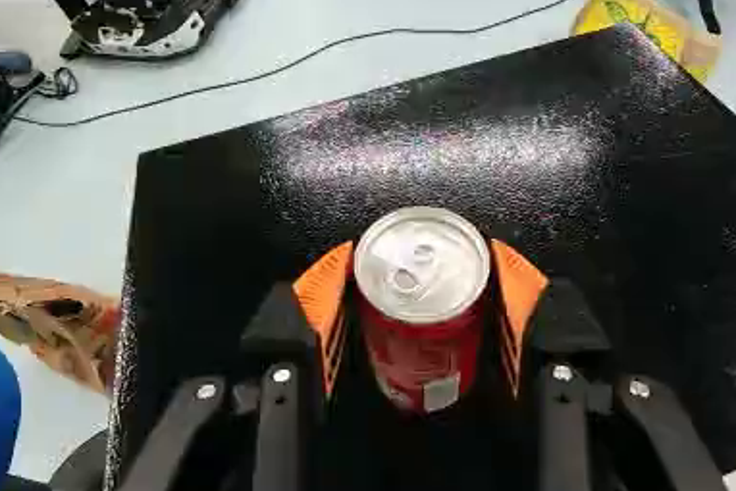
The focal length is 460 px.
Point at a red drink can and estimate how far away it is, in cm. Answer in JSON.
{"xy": [422, 262], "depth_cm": 18.6}
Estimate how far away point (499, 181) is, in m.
0.339
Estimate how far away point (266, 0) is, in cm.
209.2
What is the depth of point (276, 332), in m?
0.134
